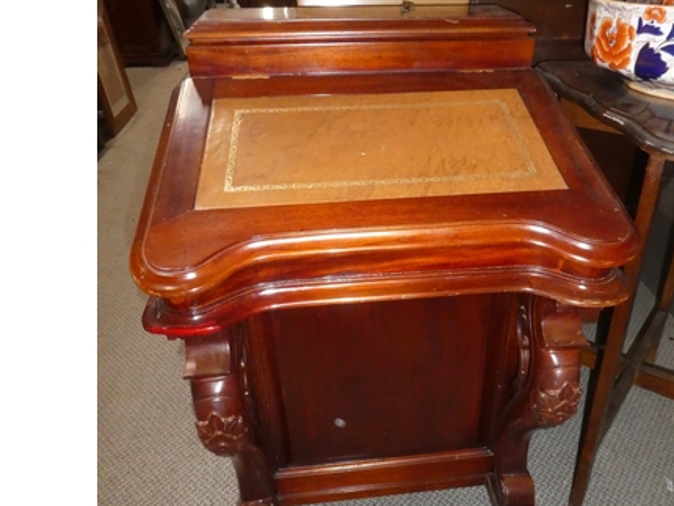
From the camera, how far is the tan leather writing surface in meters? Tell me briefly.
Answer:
Approximately 1.058 m.
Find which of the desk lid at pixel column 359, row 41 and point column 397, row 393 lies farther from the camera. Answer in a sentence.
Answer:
My answer is point column 397, row 393.
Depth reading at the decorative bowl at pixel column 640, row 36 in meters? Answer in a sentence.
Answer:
Its depth is about 1.154 m.
